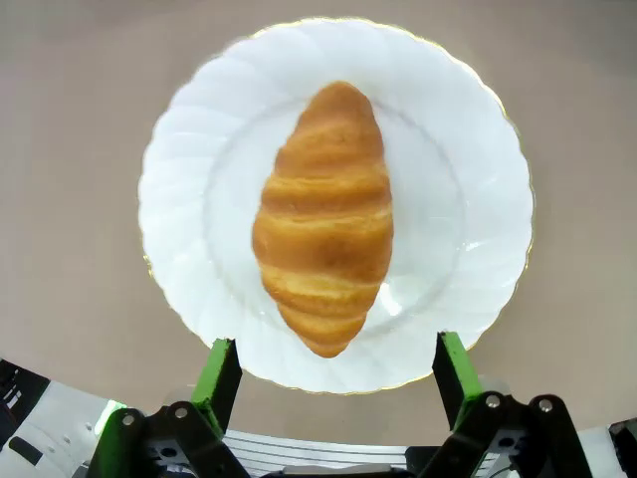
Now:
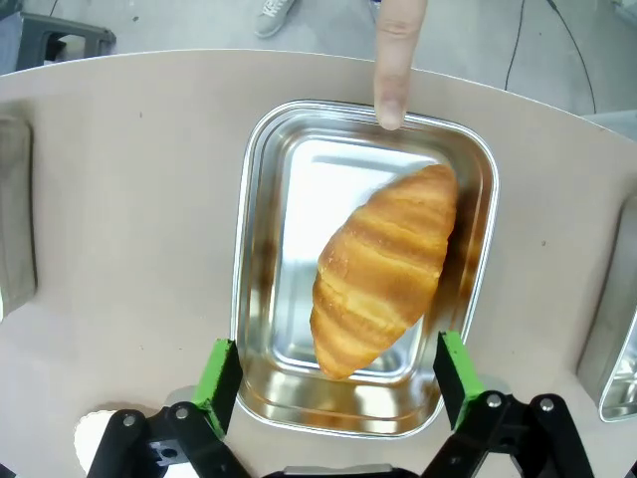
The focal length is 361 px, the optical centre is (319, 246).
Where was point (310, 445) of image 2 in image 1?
[588, 69]
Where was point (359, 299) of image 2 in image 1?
moved
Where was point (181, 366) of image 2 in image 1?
out of view
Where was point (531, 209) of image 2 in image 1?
out of view
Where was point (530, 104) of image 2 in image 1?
out of view
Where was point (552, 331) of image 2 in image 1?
out of view
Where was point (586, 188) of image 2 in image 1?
out of view
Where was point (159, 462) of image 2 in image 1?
on the gripper
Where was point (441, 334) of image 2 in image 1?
on the gripper
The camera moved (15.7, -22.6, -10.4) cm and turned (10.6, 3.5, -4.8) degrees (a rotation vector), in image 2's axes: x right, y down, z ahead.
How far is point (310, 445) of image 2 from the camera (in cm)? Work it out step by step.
In image 1: (588, 69)
Lens distortion: too large to triangulate
Depth ≈ 27.3 cm
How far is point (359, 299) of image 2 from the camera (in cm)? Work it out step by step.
In image 1: it moved, so can't triangulate
Depth ≈ 19.0 cm
